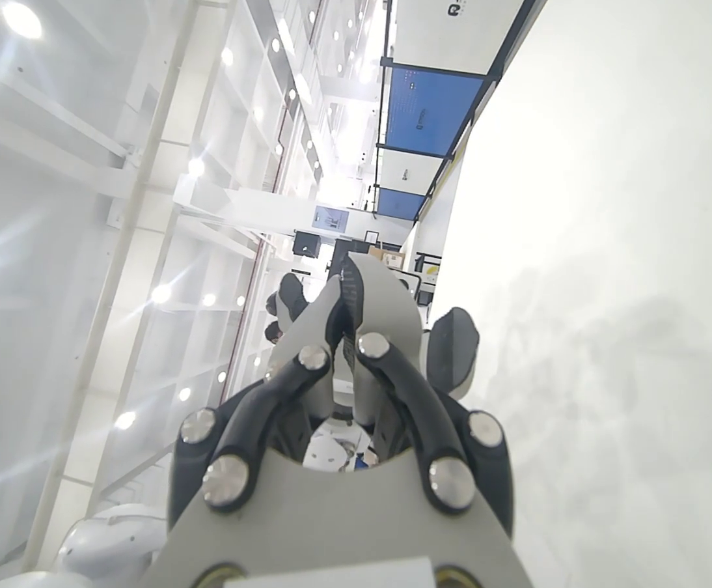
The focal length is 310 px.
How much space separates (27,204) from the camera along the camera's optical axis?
3.68 meters

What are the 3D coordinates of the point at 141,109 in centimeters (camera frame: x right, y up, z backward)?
(-378.4, 327.1, -491.6)

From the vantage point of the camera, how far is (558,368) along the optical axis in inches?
8.74

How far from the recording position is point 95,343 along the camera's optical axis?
484.2 centimetres

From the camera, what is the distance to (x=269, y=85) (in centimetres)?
675.4

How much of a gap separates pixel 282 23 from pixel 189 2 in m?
1.84

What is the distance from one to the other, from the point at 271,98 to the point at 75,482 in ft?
27.98

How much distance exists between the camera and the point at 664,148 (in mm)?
168

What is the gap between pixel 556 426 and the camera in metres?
0.21

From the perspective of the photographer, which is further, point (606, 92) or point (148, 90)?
point (148, 90)

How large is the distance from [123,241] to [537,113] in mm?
6328

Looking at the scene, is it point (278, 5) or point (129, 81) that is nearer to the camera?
point (129, 81)

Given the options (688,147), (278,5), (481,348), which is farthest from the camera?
(278,5)

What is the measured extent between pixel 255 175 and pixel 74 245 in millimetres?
3987

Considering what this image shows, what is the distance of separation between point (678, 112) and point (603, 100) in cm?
8.3

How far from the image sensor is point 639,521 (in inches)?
5.60

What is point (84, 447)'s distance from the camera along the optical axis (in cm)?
483.8

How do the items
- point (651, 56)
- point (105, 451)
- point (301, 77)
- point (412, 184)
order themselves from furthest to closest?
1. point (301, 77)
2. point (105, 451)
3. point (412, 184)
4. point (651, 56)

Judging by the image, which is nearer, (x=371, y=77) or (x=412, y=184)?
(x=412, y=184)

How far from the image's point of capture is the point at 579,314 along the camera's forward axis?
21.1cm

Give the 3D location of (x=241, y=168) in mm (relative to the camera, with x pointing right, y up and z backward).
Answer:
(-2743, 3080, -6924)

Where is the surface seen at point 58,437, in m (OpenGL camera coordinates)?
(-4.800, -2.322, -4.675)

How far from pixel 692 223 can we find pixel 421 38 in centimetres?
290.5
